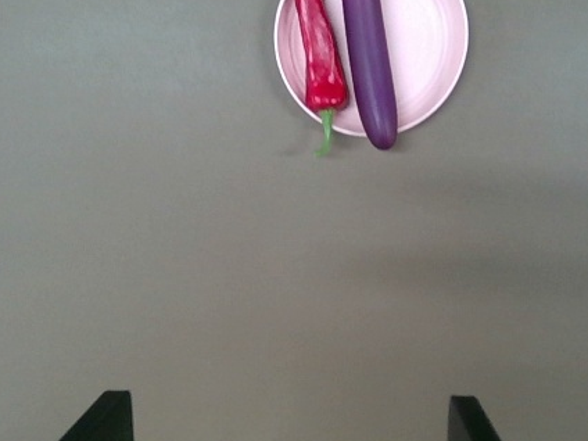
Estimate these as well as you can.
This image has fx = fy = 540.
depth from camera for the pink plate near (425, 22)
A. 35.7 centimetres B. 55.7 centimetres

B

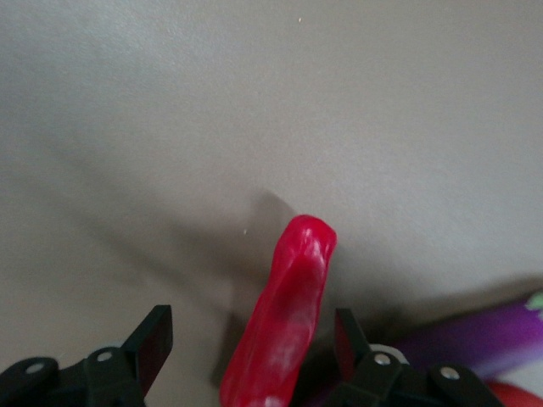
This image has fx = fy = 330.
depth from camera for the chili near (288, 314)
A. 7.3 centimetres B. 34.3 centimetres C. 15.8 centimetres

C

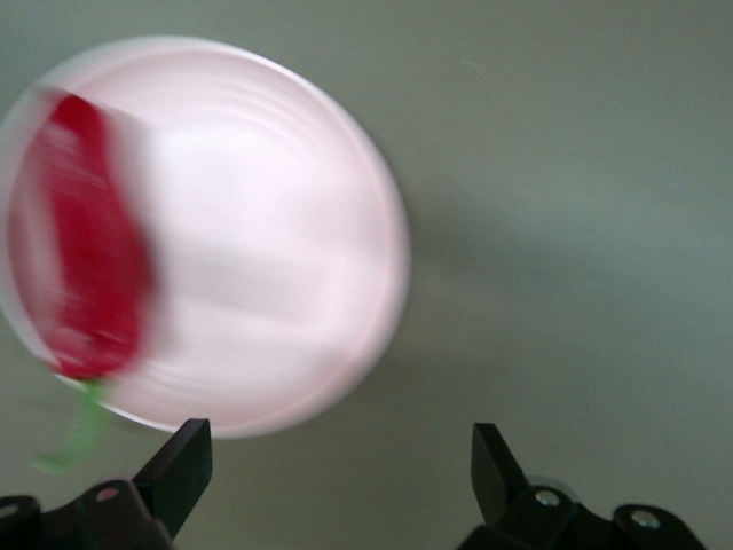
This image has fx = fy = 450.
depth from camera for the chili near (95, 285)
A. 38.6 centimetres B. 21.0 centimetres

B

